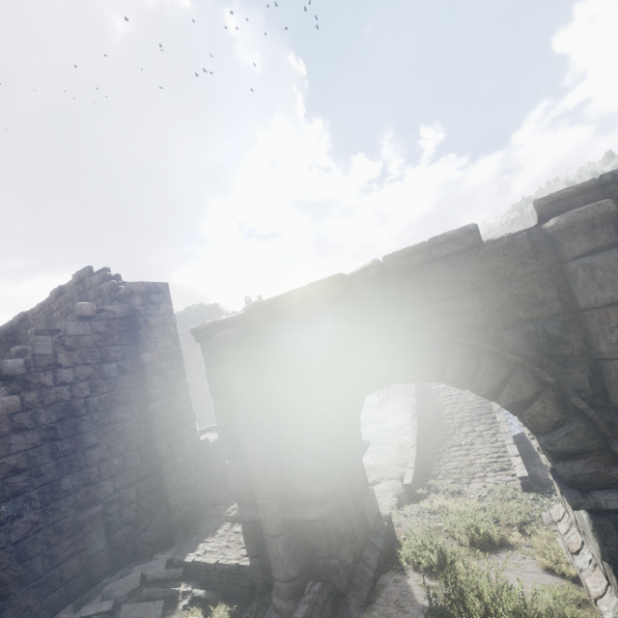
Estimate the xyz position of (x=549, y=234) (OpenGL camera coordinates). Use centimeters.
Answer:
(312, 97, -400)

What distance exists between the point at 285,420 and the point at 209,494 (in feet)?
19.7

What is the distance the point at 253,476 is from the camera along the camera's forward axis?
18.4 ft

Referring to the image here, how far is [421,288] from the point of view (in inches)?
187

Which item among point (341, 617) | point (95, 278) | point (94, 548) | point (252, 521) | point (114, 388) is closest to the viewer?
point (341, 617)

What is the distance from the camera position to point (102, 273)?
10594 mm

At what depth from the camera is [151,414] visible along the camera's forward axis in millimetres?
8867

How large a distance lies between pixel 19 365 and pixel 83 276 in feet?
16.4

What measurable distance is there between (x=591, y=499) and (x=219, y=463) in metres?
9.85

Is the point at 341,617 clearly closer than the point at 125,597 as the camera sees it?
Yes

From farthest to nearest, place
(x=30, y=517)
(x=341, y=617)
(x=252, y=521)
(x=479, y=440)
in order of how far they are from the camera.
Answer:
1. (x=479, y=440)
2. (x=30, y=517)
3. (x=252, y=521)
4. (x=341, y=617)

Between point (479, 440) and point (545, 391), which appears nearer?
point (545, 391)

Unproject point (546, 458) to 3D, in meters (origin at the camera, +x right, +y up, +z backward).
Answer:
(3.73, -2.34, -4.86)

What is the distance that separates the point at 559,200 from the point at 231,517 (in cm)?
737

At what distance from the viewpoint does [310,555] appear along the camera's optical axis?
5.51m

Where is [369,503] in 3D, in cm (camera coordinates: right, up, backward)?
(138, -446, -708)

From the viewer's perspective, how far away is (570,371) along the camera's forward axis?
402cm

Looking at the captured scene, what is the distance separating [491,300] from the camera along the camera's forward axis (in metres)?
4.38

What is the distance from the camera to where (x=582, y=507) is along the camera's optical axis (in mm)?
3734

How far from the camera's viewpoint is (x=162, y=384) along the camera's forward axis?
9320 mm

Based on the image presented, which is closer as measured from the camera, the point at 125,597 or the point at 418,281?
the point at 418,281

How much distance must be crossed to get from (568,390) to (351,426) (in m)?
4.15

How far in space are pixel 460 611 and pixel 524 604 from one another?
0.91 metres
